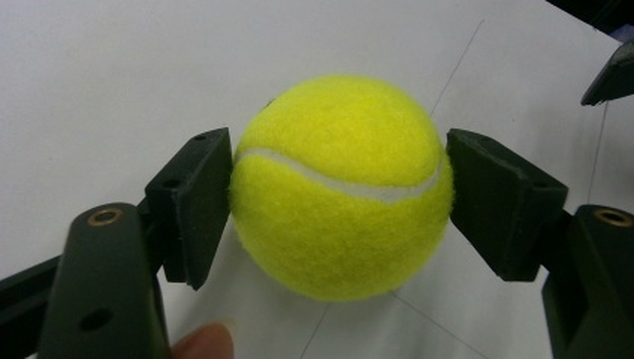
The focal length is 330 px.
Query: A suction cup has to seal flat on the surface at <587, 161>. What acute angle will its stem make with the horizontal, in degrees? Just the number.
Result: 90
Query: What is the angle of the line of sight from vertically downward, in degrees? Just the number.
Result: 27
